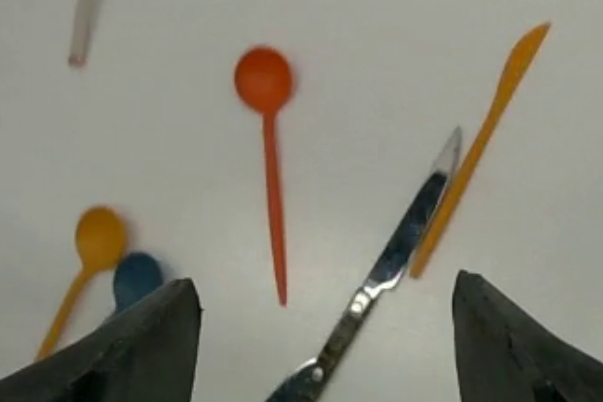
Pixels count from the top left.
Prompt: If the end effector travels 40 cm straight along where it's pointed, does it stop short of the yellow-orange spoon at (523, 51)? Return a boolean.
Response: False

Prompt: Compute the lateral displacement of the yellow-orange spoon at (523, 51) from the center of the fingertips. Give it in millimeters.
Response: 119 mm to the right.

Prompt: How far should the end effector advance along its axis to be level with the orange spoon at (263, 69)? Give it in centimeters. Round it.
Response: 31 cm.

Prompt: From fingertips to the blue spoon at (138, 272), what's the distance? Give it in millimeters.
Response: 367 mm.

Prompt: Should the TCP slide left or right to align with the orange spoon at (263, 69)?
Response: Left.

